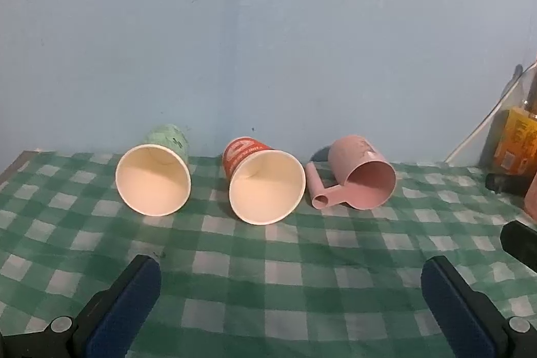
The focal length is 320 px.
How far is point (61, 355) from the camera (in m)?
0.049
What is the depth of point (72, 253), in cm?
25.9
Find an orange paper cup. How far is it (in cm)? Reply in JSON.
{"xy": [266, 179], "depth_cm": 38.3}
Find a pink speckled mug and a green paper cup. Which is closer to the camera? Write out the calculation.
Pink speckled mug: pixel (366, 179), depth ~ 43.5 cm
Green paper cup: pixel (153, 179), depth ~ 35.7 cm
Compare the depths: 35.7 < 43.5
Answer: green paper cup
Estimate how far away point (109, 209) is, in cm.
33.0
